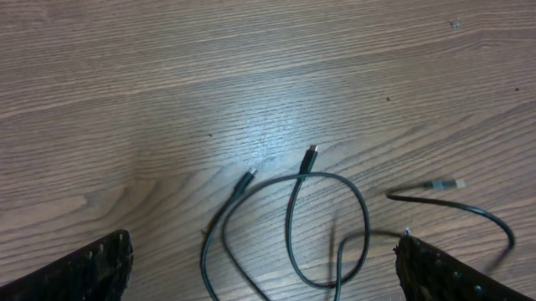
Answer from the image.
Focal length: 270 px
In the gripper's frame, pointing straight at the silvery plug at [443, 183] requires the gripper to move down.
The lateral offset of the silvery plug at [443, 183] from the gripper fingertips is 20.8 centimeters right.
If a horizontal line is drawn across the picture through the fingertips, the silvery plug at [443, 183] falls above it.
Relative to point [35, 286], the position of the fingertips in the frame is higher.
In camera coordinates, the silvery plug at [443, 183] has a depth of 32.2 centimeters.
